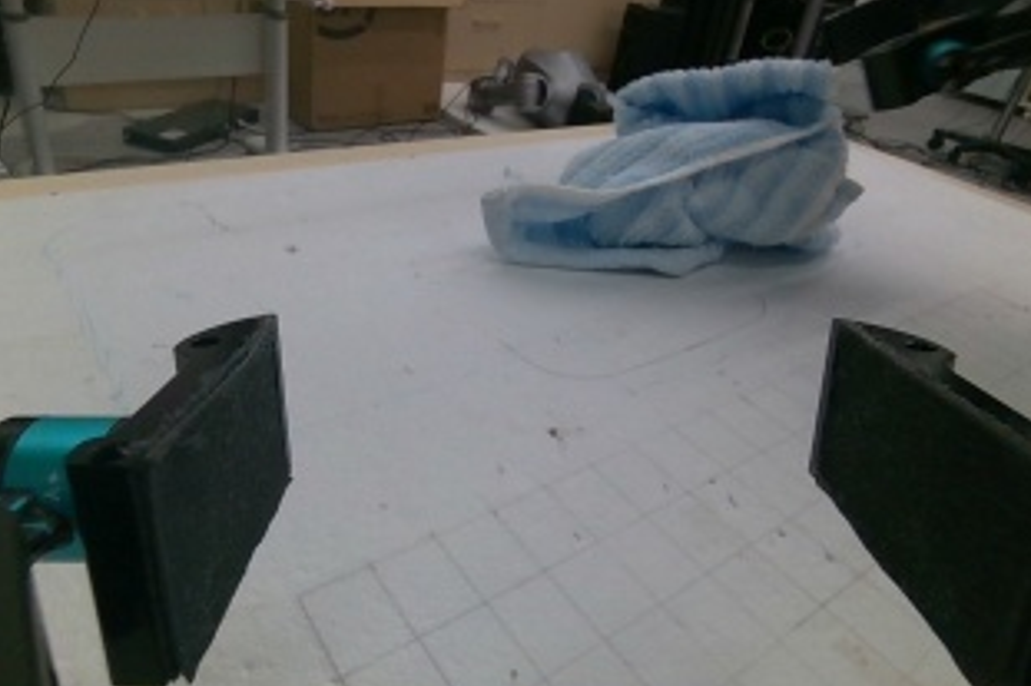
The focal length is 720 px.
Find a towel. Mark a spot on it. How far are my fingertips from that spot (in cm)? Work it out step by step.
Where the fingertips would meet: at (542, 372), depth ~ 11.4 cm
Towel: at (704, 183), depth ~ 34.2 cm
Ahead = object depth - fingertip depth = 34.2 - 11.4 = 22.8 cm
Right of the fingertips ~ 9.7 cm
Down from the fingertips ~ -7.5 cm
Distance = sqrt(ahead**2 + right**2 + down**2) = sqrt(22.8**2 + 9.7**2 + (-7.5)**2) = 25.9 cm
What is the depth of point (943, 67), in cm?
27.6
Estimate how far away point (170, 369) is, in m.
0.24
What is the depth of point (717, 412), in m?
0.26
